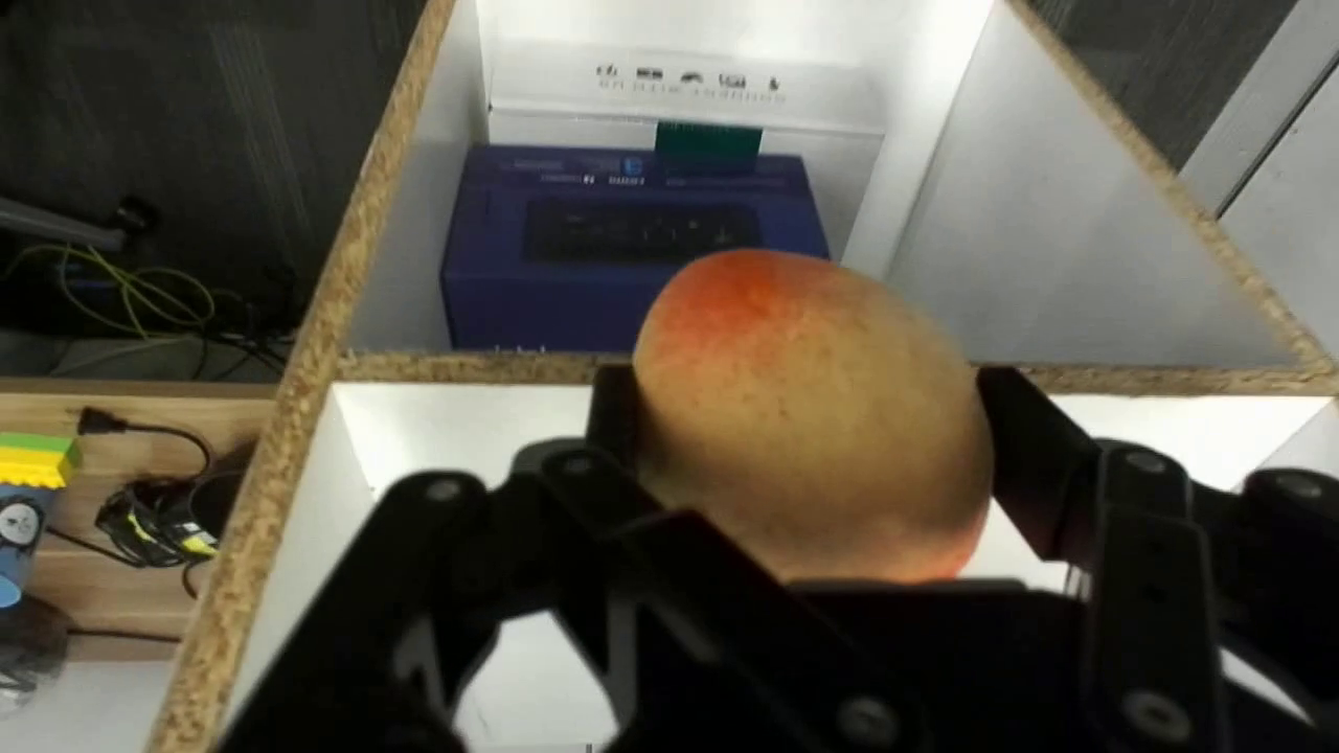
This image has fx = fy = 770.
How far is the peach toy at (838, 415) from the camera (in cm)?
14.5
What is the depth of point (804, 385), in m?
0.136
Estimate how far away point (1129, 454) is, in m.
0.125
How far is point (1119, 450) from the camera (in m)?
0.126
